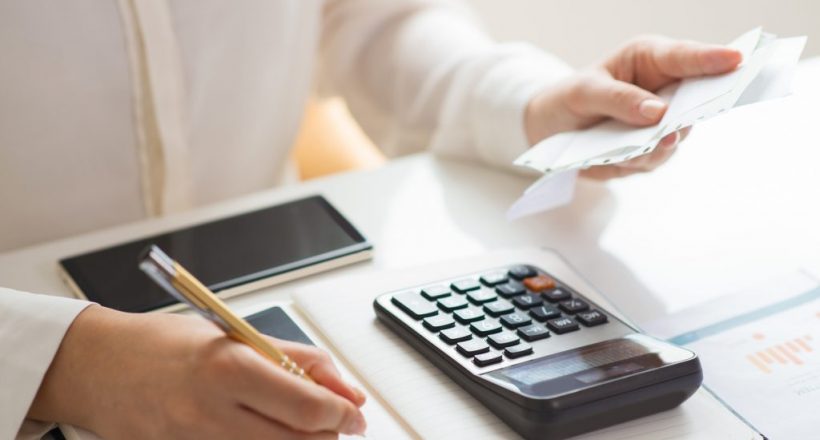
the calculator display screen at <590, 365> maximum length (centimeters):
9
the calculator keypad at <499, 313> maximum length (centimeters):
10
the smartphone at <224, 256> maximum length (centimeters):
15
